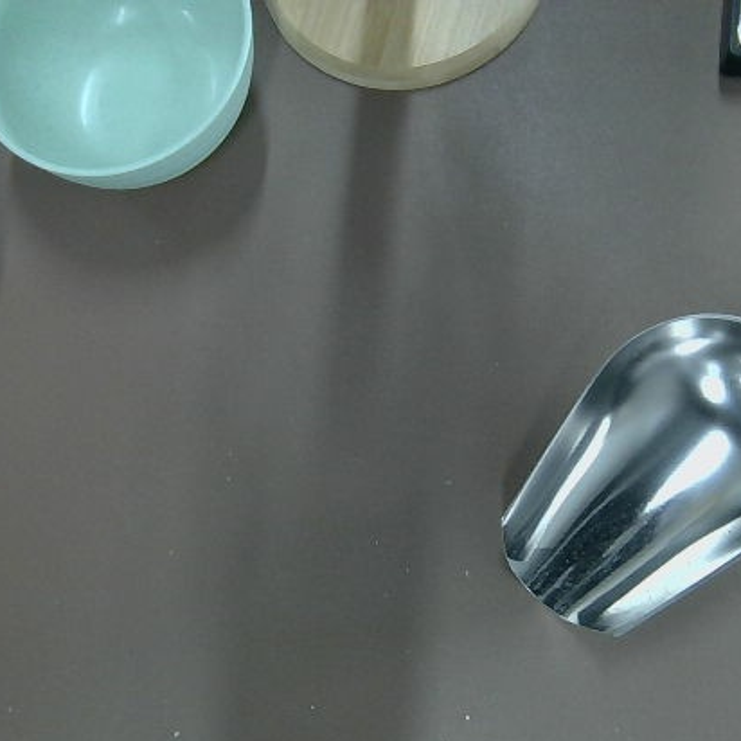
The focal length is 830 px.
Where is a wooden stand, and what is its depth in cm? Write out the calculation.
Pixel: (373, 44)
Edges: (290, 44), (509, 44)
Apparent size = 509 - 290 = 219 px
Physical size ≈ 11.0 cm
Depth = focal length × physical size / apparent size = 830 × 11.0 / 219 = 41.7 cm
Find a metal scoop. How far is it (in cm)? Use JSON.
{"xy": [693, 448], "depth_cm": 35.3}
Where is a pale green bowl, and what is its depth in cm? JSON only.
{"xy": [114, 94], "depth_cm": 42.5}
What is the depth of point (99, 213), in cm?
42.6
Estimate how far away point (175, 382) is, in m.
0.408
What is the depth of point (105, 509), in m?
0.403
